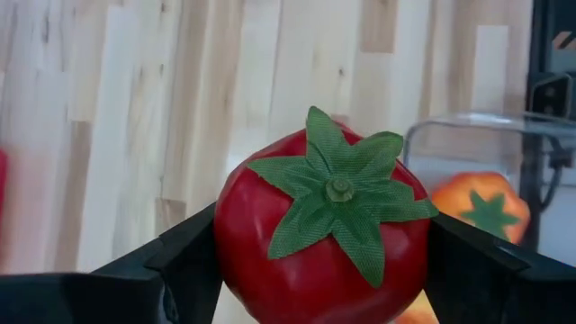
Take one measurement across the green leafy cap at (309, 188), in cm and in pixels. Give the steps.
Real span ~ 4.1 cm
Opposite edges: (252, 170), (408, 221)
Span in the image = sqrt((408 - 252)**2 + (221 - 170)**2) = 164 px
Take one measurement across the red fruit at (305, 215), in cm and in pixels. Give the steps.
Real span ~ 6.0 cm
Opposite edges: (215, 215), (434, 215)
Span in the image = 434 - 215 = 219 px
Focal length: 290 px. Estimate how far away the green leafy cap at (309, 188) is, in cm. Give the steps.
Depth = focal length * real span / span in the image = 290 * 4.1 / 164 = 7.2 cm
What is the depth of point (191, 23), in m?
0.347
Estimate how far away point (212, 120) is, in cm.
33.9
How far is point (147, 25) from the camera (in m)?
0.353
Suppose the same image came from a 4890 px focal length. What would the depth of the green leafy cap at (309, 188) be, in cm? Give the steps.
Depth = focal length * real span / span in the image = 4890 * 4.1 / 164 = 122.2 cm
